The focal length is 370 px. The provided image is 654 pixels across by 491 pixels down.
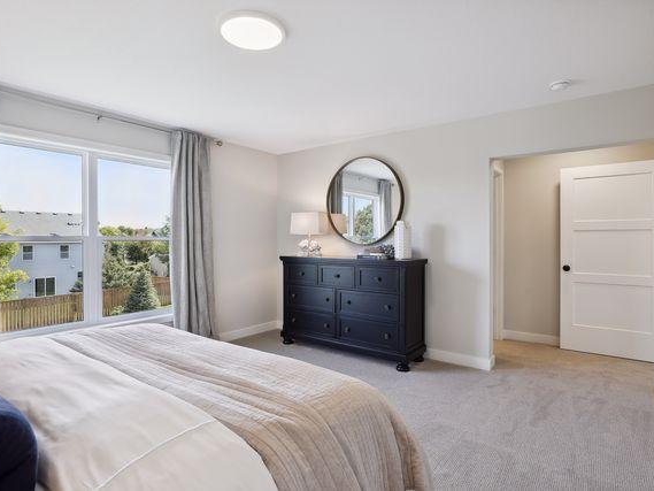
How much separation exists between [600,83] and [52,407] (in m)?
3.70

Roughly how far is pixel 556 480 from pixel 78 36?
3.57 meters

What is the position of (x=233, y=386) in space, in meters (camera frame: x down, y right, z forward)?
(0.50, -0.33, 1.33)

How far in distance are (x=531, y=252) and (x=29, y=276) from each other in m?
5.16

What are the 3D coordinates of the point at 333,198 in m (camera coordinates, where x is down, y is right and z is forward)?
(-0.57, 0.09, 4.51)

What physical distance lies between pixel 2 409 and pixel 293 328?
3590mm

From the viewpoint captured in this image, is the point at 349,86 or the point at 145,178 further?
the point at 145,178

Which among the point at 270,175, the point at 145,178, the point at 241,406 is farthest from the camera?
the point at 270,175

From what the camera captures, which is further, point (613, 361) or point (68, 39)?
point (613, 361)

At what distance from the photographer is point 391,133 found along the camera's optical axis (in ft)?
13.4

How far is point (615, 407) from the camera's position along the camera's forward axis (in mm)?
2658

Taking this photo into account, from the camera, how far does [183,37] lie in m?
2.19

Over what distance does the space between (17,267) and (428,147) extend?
386 centimetres

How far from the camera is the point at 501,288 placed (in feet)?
15.1

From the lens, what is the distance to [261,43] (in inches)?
86.4

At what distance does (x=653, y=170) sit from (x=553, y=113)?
143 cm

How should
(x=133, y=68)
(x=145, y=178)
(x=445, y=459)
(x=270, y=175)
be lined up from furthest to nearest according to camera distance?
(x=270, y=175), (x=145, y=178), (x=133, y=68), (x=445, y=459)

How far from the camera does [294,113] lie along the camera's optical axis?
137 inches

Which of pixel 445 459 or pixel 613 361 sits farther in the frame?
pixel 613 361

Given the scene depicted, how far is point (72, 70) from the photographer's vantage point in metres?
2.62

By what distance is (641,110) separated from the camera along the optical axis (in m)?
2.78

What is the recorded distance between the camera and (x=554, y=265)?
4.32 metres

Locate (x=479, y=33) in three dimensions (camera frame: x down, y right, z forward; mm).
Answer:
(-1209, 875, 2108)
